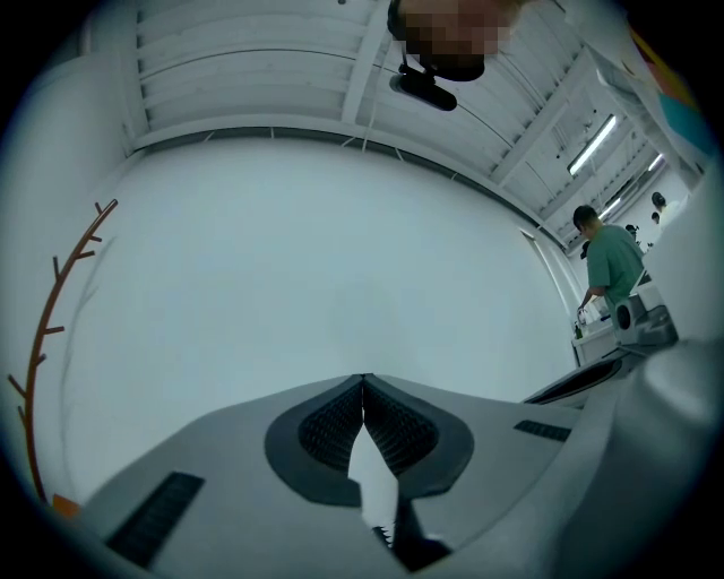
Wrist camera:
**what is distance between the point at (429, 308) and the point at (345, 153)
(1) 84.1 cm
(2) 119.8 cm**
(1)

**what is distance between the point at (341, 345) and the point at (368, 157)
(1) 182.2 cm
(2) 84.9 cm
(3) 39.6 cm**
(2)

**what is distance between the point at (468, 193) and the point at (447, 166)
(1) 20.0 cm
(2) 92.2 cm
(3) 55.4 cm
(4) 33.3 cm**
(1)

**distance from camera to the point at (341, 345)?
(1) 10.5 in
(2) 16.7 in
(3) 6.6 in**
(2)

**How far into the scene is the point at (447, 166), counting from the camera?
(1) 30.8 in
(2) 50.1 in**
(1)

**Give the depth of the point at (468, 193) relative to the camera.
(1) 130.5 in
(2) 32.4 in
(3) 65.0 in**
(2)

